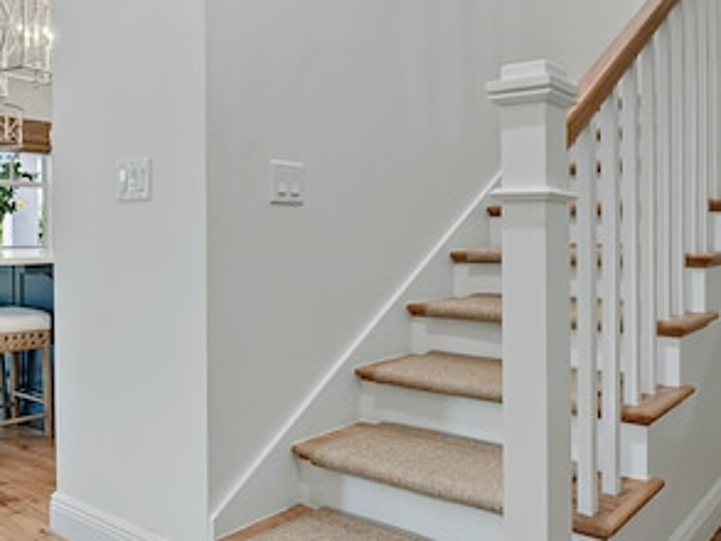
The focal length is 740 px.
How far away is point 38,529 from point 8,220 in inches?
258

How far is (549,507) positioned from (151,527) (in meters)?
1.28

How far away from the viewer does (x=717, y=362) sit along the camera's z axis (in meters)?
2.21

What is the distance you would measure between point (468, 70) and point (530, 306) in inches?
68.3

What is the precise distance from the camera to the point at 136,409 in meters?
2.21

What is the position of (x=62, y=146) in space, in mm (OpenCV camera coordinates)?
(-895, -387, 2412)

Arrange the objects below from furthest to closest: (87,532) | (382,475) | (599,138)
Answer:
1. (87,532)
2. (382,475)
3. (599,138)

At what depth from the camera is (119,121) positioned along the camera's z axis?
2.20m

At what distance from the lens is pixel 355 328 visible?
7.86 feet

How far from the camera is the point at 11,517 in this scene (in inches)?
105

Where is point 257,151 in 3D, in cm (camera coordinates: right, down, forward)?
(-27, -33, 204)

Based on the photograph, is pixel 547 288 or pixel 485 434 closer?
pixel 547 288

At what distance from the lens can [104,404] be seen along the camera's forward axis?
233 cm

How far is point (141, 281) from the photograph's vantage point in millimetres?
2147

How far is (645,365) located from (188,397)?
1182 mm

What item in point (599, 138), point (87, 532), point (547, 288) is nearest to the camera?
point (547, 288)

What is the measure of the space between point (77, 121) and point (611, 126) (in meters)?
1.62

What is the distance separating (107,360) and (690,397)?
1683 millimetres

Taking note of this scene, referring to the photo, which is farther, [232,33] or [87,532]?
[87,532]

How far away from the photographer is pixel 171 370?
81.4 inches

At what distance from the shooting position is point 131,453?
7.32 feet

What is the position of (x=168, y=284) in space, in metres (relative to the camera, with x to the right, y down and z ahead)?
(-0.49, 0.03, 2.05)
